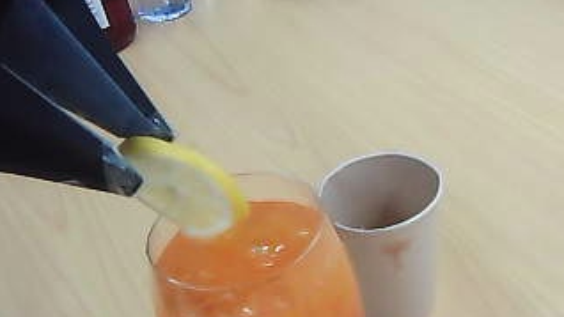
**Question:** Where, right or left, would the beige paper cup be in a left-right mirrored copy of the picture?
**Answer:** left

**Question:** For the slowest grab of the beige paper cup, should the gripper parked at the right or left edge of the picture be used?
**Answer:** left

